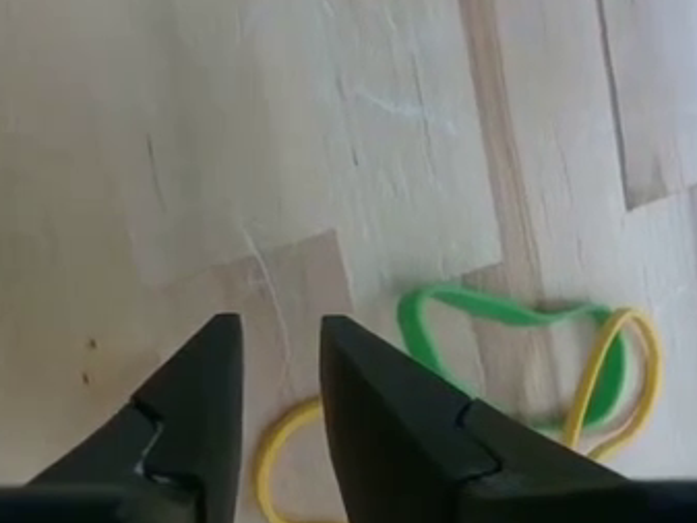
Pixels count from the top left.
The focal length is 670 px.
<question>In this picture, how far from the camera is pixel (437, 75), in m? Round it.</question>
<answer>That's 0.16 meters.</answer>
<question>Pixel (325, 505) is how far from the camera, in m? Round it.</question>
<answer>Pixel (325, 505) sits about 0.15 meters away.</answer>
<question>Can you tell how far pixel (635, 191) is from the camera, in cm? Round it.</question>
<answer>19 centimeters from the camera.</answer>
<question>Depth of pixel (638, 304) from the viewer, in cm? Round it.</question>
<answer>It's roughly 20 centimeters from the lens.</answer>
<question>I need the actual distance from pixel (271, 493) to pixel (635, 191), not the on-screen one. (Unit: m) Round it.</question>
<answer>approx 0.13 meters</answer>
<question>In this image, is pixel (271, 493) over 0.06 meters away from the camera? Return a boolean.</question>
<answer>true</answer>
